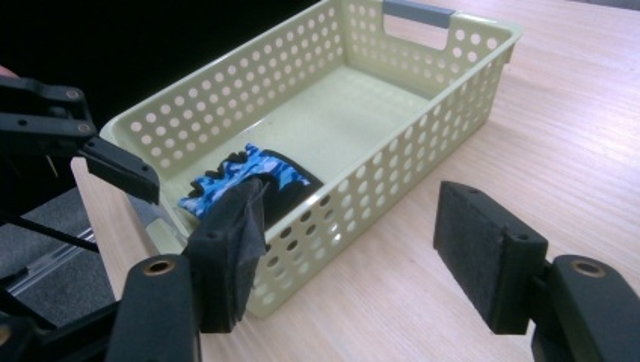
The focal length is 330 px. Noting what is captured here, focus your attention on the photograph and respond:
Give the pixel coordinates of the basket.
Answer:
(453, 76)

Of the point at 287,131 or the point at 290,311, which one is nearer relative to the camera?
the point at 290,311

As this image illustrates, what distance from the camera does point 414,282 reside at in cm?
22.3

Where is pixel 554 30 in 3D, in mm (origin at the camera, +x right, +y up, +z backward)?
(271, 173, -375)

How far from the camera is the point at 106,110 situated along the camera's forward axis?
101.8cm

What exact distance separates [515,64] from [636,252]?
0.22 metres

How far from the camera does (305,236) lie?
0.654ft

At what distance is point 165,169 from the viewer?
1.093ft

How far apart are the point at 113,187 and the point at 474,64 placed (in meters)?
0.38

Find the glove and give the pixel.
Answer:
[242, 177]

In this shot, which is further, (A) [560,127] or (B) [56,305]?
(B) [56,305]

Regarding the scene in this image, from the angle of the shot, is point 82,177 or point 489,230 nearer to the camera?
point 489,230

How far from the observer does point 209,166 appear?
0.34m

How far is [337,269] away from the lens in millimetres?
241

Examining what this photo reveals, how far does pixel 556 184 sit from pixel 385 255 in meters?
0.14

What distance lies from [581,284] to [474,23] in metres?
0.27

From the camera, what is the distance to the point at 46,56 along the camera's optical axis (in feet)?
2.84

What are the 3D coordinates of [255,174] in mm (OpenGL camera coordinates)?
(-55, 6, -284)

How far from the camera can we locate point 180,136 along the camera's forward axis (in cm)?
32.7
